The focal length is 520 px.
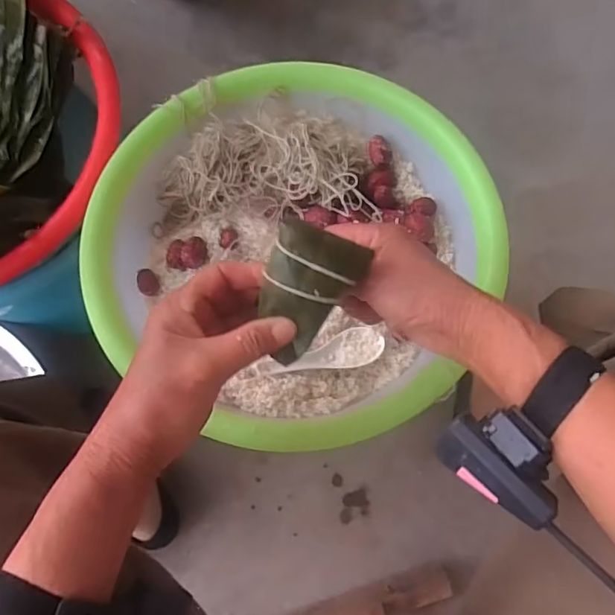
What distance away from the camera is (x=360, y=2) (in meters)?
1.035

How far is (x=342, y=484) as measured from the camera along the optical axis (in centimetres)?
75.8

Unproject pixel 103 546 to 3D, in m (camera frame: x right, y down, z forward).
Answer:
(-0.107, 0.126, 0.274)

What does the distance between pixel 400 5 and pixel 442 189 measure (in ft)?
2.283

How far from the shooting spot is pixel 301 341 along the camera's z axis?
1.048 feet

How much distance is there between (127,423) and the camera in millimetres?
282

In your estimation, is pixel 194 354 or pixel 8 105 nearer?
pixel 194 354

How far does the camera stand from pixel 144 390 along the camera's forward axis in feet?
0.945

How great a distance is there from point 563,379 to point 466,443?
0.063 metres

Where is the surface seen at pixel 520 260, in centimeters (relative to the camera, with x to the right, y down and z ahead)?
(35.9, -7.8, 87.7)

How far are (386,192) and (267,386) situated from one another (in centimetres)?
23.4

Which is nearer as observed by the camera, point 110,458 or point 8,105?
point 110,458

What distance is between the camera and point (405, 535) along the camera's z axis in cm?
73.3

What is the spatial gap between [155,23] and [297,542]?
1.013 metres

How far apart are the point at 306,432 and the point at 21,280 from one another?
0.322 metres

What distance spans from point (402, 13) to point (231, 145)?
0.723 meters

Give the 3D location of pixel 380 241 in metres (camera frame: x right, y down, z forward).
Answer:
(0.049, -0.044, 0.348)

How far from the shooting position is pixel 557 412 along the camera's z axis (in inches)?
10.89

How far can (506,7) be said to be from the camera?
100.3cm

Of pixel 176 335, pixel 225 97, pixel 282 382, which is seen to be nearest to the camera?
pixel 176 335

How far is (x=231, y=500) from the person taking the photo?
2.470ft

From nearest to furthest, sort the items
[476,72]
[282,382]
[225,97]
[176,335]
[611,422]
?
[611,422] < [176,335] < [282,382] < [225,97] < [476,72]

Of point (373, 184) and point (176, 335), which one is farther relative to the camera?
point (373, 184)
